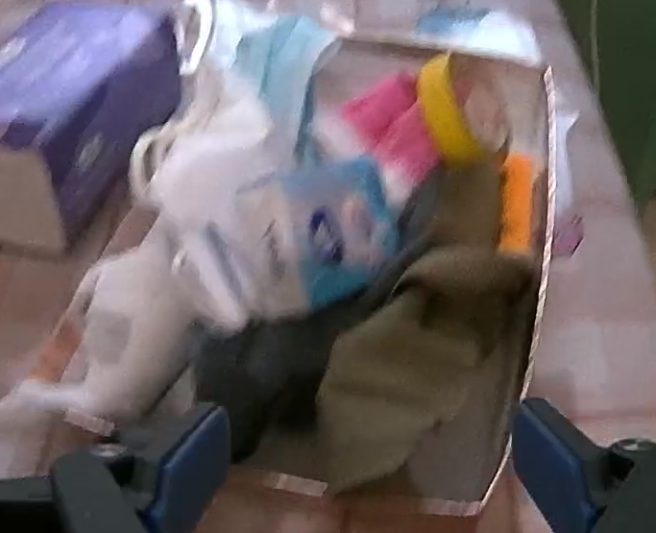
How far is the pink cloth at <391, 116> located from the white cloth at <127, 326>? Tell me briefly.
Estimated: 16.2 centimetres.
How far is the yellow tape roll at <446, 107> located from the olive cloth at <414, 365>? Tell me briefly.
Estimated: 13.0 centimetres.
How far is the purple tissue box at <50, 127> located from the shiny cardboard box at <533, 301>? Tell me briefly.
Estimated: 24.3 centimetres.
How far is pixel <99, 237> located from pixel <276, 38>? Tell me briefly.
Estimated: 14.4 centimetres.
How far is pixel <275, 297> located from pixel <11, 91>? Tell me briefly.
Estimated: 19.4 centimetres.
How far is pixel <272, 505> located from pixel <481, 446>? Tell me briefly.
Estimated: 8.6 centimetres.
